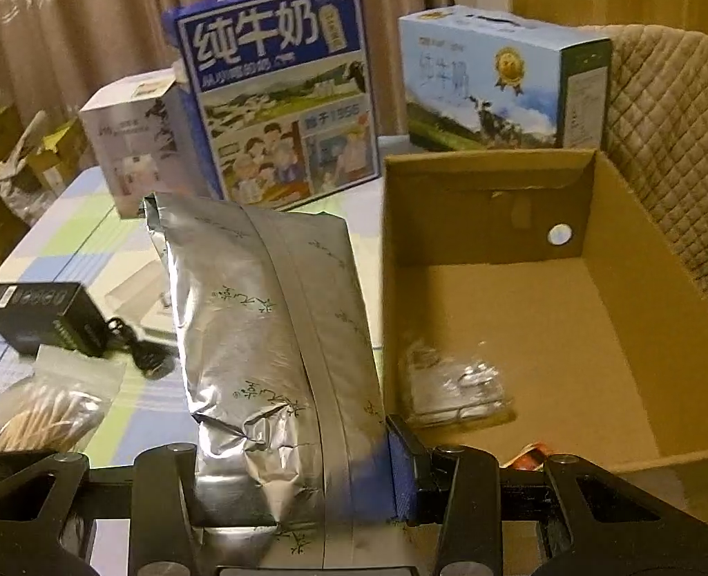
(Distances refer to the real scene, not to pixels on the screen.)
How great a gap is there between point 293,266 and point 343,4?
52.4 centimetres

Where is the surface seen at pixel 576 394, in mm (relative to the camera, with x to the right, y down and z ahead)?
(187, 87, 398)

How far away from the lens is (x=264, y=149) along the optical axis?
604mm

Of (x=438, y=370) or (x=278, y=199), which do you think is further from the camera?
(x=278, y=199)

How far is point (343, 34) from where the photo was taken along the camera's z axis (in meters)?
0.569

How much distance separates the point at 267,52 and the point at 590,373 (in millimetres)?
469

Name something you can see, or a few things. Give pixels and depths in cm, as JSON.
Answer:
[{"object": "cardboard box", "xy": [662, 350], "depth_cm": 34.2}, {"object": "foil pouch", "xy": [275, 336], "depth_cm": 12.3}]

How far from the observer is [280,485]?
0.102 meters

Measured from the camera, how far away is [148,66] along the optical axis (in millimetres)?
1587

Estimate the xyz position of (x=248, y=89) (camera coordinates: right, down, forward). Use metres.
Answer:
(-0.117, -0.227, 0.551)

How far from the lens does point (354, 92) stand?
2.030 ft

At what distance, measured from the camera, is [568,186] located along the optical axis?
1.555 feet

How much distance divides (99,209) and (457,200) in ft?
1.841

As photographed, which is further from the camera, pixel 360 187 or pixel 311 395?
pixel 360 187

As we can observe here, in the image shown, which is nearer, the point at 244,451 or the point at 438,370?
the point at 244,451

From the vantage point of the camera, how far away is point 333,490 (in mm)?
107

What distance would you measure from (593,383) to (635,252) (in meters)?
0.116

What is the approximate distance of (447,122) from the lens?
0.696 meters
